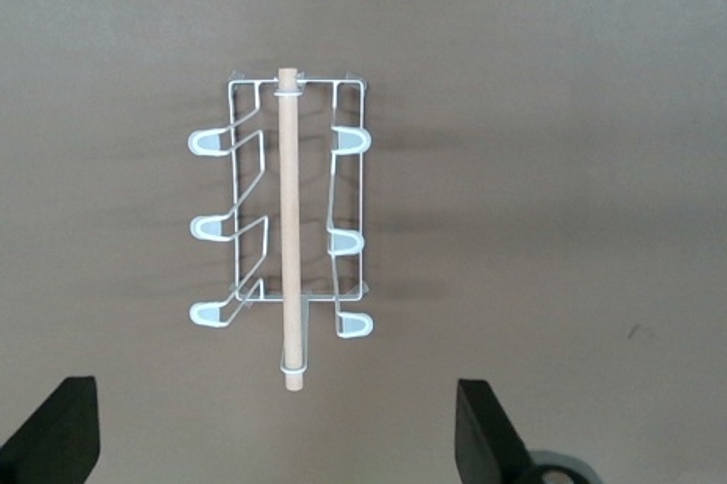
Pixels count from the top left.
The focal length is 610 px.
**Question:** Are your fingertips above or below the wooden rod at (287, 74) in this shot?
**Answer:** below

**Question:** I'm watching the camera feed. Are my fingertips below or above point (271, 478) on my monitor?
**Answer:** above

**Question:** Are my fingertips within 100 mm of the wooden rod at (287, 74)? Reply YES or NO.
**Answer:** NO

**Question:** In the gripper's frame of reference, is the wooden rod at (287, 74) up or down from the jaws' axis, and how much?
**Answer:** up by 118 mm

